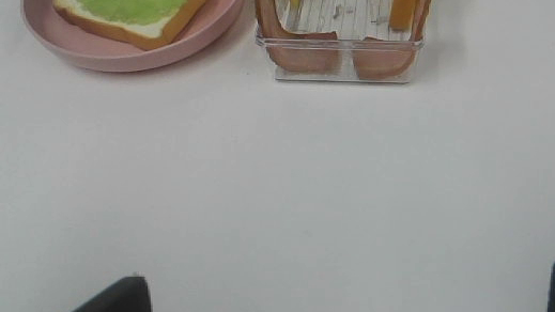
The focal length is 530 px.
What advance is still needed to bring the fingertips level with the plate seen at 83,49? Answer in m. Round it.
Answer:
Around 0.38 m forward.
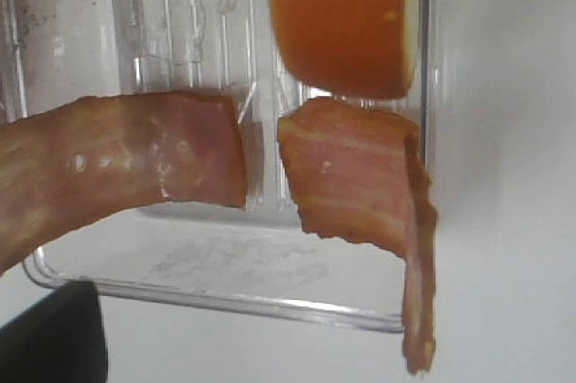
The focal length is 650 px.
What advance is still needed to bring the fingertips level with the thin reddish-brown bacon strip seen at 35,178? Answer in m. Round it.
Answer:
Around 0.09 m forward.
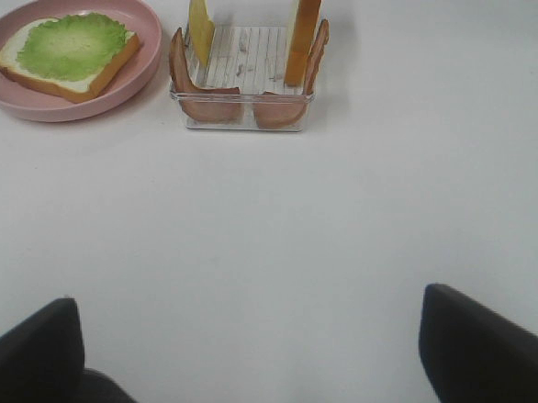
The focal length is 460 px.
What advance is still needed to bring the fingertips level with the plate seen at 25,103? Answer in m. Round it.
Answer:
Around 0.38 m forward.
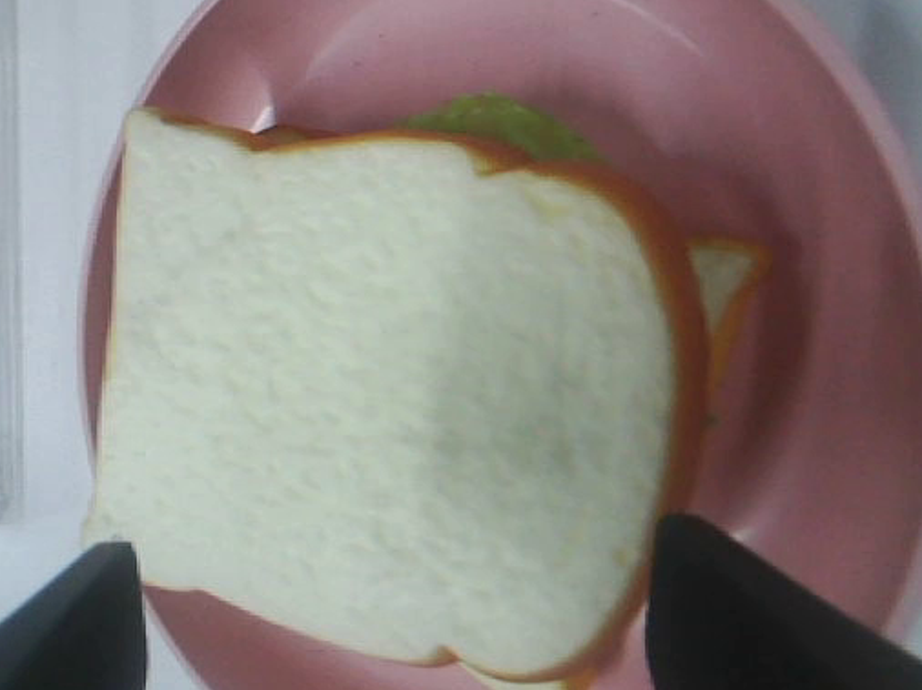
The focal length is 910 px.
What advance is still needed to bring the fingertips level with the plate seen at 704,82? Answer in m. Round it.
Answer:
Around 0.08 m forward.
